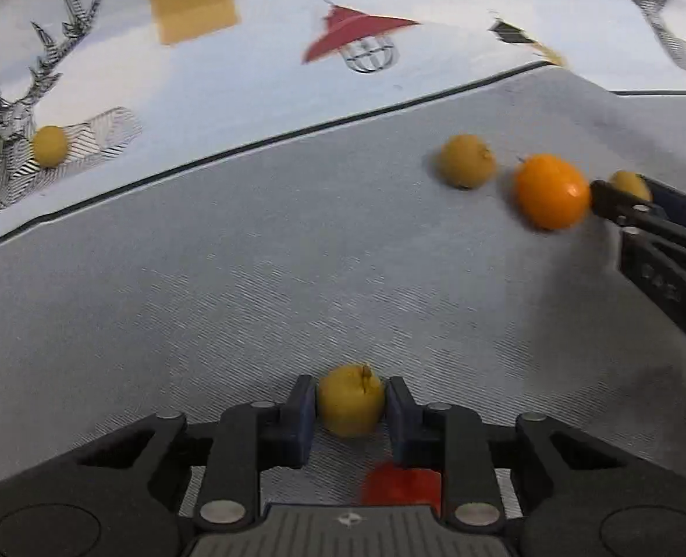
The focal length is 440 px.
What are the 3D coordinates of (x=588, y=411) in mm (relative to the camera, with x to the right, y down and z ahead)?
(104, 56, 156)

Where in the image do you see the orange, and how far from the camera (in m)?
(552,190), 0.185 m

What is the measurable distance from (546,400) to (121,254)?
20.4cm

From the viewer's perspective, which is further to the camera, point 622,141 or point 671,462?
point 622,141

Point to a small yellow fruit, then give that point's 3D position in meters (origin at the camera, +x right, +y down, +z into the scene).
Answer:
[349,398], at (0.002, 0.039, 0.137)

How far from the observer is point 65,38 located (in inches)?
9.14

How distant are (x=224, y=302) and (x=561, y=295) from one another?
15.1cm

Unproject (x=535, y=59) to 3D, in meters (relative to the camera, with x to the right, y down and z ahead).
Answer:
(0.121, -0.140, 0.230)

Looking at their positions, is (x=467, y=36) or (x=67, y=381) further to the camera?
(x=467, y=36)

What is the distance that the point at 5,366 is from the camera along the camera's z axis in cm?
16.2

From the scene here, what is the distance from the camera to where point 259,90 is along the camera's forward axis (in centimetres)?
24.0

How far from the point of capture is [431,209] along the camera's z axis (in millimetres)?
202

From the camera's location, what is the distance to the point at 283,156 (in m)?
0.22

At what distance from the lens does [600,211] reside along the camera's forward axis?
0.19m

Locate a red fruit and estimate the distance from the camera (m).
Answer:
(401, 485), 0.130 m

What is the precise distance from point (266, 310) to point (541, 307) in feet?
0.40

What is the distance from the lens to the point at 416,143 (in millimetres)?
219

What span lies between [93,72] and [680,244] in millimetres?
360

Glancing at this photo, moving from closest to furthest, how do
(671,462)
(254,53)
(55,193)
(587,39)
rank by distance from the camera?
(671,462)
(55,193)
(254,53)
(587,39)

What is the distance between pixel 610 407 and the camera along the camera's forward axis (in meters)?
0.16
